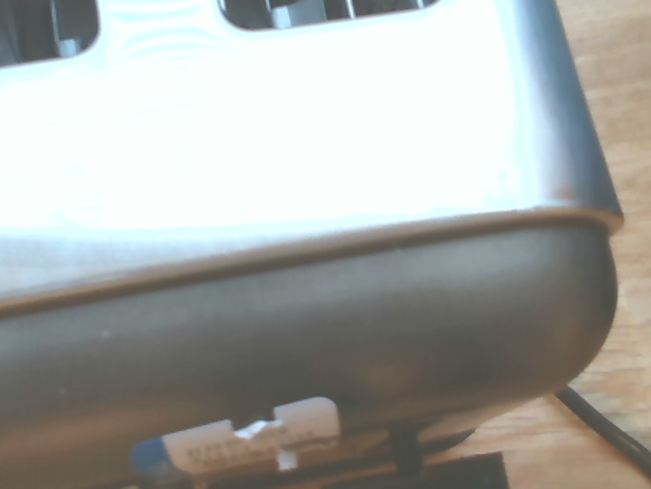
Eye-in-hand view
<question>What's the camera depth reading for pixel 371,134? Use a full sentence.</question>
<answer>Pixel 371,134 sits 0.141 m from the camera.</answer>
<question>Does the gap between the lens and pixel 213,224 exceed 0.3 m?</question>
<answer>No</answer>
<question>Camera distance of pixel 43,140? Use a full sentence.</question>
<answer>From the lens, pixel 43,140 is about 0.134 m away.</answer>
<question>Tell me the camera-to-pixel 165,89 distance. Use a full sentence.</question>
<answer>The estimated depth of pixel 165,89 from the camera is 0.139 m.</answer>
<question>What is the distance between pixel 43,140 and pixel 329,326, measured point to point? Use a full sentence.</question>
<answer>Pixel 43,140 and pixel 329,326 sit about 0.050 m from each other.</answer>
